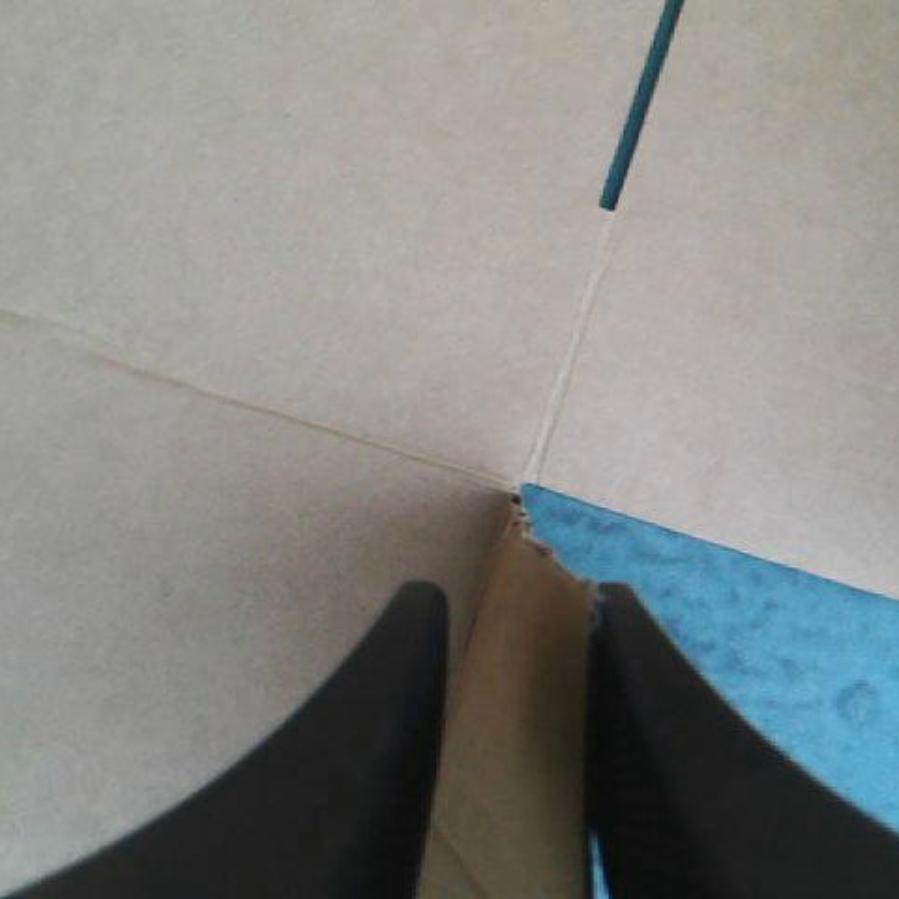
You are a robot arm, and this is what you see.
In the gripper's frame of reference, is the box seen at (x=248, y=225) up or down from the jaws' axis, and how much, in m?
Move 0.042 metres up.
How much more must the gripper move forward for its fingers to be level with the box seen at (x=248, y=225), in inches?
Close to 3.1 inches.
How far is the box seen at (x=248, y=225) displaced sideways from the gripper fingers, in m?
0.052 metres to the left.
